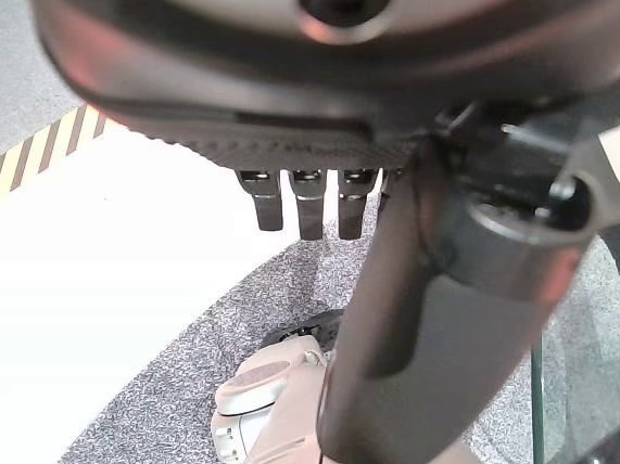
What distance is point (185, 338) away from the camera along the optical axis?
0.584 metres

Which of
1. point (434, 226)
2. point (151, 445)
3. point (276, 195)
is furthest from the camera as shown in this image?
point (151, 445)

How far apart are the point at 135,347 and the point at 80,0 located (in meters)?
0.643

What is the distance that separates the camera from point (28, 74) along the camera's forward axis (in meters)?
0.695

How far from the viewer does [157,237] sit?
62.3cm

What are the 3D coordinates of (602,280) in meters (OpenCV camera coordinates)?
(0.597, 0.098, 0.617)

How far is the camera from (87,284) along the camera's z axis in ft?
1.974

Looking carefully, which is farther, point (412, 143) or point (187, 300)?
point (187, 300)

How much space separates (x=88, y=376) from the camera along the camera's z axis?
0.566 meters

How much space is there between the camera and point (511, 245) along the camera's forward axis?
3.8 cm

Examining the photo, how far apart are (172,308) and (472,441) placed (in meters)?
0.595

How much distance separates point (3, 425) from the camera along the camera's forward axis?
545mm

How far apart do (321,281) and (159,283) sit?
292 mm

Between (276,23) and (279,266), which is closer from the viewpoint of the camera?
(276,23)

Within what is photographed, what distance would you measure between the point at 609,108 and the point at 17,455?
811 mm

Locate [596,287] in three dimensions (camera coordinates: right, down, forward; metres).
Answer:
(0.583, 0.113, 0.614)

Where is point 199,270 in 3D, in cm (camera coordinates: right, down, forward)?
(-20.3, 7.2, 61.2)

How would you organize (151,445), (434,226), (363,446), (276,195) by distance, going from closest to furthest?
(434,226) → (363,446) → (276,195) → (151,445)

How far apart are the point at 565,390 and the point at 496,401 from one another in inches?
5.60

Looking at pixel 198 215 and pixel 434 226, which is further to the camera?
pixel 198 215

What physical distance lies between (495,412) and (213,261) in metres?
0.596

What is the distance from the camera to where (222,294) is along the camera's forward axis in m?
0.603

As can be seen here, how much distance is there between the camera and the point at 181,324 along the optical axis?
0.589 m
